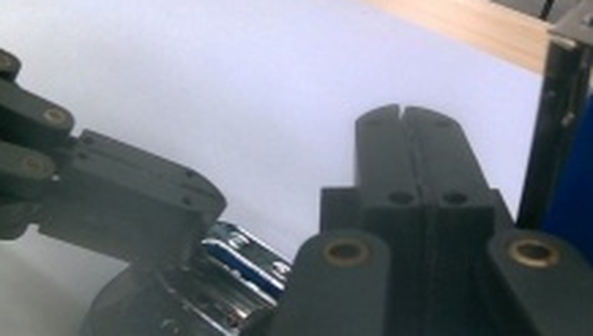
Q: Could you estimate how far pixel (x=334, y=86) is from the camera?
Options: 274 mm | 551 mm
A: 274 mm
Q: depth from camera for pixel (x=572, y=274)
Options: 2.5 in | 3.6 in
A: 2.5 in
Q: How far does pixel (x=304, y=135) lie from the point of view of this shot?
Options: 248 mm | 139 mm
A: 248 mm
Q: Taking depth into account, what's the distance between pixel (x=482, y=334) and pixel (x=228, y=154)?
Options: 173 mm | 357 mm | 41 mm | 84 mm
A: 173 mm
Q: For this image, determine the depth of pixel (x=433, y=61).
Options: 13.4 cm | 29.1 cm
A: 29.1 cm
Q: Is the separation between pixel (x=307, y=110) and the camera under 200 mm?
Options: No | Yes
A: No
